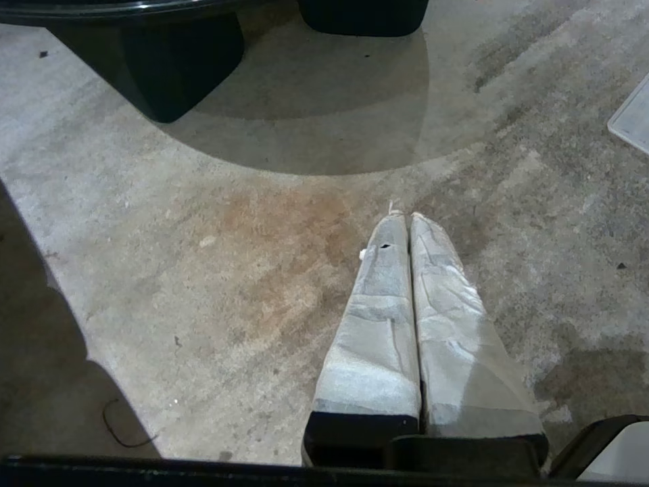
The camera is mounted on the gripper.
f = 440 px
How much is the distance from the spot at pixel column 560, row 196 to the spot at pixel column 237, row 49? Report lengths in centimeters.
They're about 65.9cm apart.
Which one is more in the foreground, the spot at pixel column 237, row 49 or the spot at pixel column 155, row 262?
Should be the spot at pixel column 155, row 262.
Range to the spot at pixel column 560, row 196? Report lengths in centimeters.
70.4cm.
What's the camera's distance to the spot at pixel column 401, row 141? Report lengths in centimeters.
Depth: 78.1cm.
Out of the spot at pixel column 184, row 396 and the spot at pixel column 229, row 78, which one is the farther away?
The spot at pixel column 229, row 78, by depth.
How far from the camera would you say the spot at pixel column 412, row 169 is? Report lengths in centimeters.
About 75.7cm from the camera.
